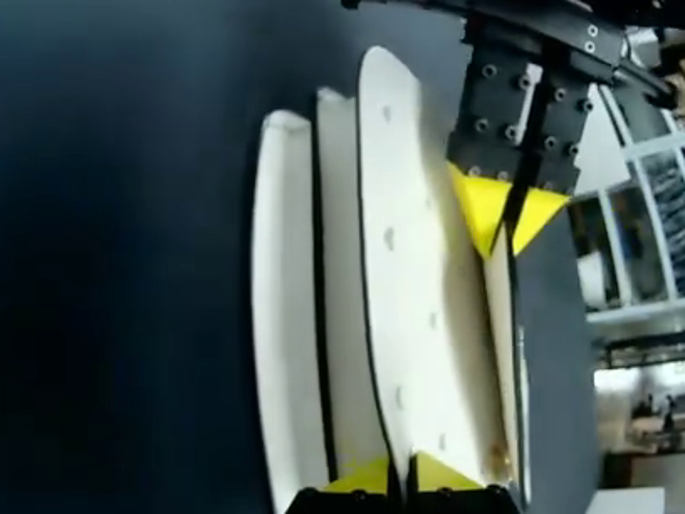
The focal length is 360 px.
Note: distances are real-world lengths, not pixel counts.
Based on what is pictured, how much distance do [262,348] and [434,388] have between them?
0.07 metres

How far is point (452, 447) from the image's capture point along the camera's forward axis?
0.12 m

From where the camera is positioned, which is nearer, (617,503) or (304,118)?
(304,118)

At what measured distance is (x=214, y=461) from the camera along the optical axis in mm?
109

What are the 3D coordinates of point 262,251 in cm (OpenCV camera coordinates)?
(-3.3, -0.3, 14.5)

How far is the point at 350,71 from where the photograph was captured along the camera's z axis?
0.755ft

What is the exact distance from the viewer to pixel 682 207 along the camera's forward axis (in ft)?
5.27

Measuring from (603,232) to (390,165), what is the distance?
2863 millimetres

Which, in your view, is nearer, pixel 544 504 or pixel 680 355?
pixel 544 504

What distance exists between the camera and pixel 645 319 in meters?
1.71

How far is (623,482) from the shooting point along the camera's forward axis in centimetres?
237.8

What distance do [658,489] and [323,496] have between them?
713 millimetres

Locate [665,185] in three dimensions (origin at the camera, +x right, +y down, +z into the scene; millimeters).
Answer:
(2223, -654, 1737)

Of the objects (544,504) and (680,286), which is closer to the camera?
(544,504)

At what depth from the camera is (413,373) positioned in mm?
110

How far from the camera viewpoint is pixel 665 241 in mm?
1674

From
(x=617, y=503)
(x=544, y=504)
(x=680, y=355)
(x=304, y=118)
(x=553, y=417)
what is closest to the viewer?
(x=304, y=118)

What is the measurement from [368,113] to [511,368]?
115mm

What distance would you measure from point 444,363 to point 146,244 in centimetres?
12.0

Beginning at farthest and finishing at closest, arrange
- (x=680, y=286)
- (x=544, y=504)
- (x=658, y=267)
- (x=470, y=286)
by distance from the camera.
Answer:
(x=658, y=267)
(x=680, y=286)
(x=544, y=504)
(x=470, y=286)

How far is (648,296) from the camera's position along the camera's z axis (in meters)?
1.74

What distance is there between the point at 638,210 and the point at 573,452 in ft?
8.22

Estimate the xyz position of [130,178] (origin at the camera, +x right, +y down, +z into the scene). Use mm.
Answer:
(-83, -33, 119)
